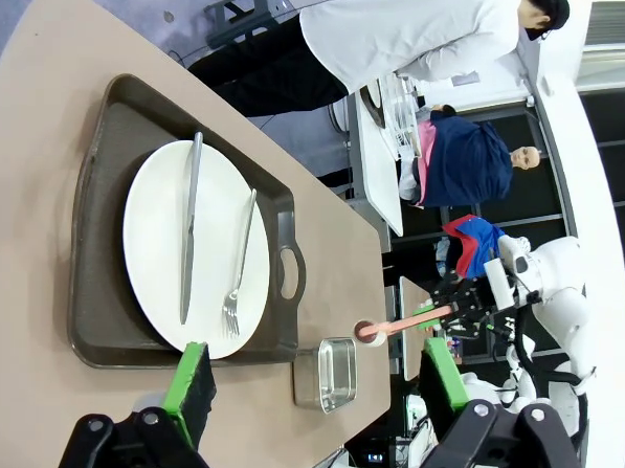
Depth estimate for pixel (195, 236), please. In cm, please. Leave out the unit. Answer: 42.9
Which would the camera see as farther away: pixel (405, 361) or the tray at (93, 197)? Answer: pixel (405, 361)
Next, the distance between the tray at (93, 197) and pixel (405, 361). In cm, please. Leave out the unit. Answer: 197.1
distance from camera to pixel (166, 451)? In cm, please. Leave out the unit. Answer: 7.8
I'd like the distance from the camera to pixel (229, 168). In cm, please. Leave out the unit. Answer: 49.5
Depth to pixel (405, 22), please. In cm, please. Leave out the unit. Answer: 100.0
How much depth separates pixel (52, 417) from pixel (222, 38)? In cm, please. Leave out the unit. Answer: 170.7
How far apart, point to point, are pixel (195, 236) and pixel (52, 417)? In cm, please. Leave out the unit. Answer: 25.6
